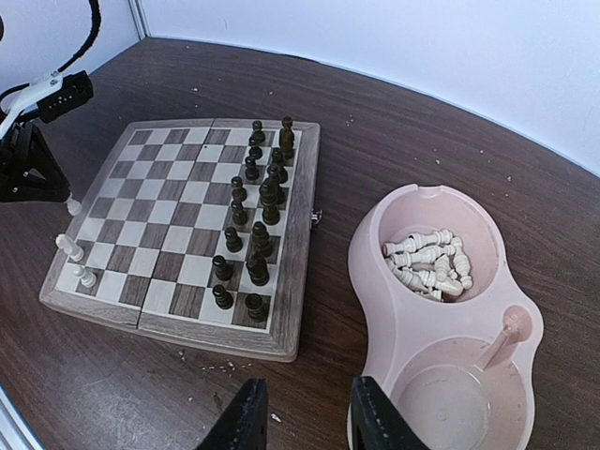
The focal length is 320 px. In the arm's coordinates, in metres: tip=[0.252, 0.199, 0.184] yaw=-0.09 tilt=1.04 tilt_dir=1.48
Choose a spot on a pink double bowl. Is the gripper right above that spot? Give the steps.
Pink double bowl: at (375, 281)
Going straight down, the gripper lands at: (311, 411)
Gap right in the picture ≈ 0.056 m
Gap up in the picture ≈ 0.103 m
Picture right, in the arm's axes = (cos(yaw), sin(yaw)) = (cos(-0.09), sin(-0.09)) = (0.996, -0.090)
Picture up, in the arm's axes = (-sin(yaw), cos(yaw)) = (0.090, 0.996)
Move = gap right * picture right + gap up * picture up = 0.056 * (0.996, -0.090) + 0.103 * (0.090, 0.996) = (0.065, 0.098) m
Target = tip + move = (0.252, 0.199) + (0.065, 0.098) = (0.317, 0.297) m
Distance to move = sqrt(0.065^2 + 0.098^2) = 0.118 m
Lined up (within 0.02 m)? 0.118 >= 0.02, so no
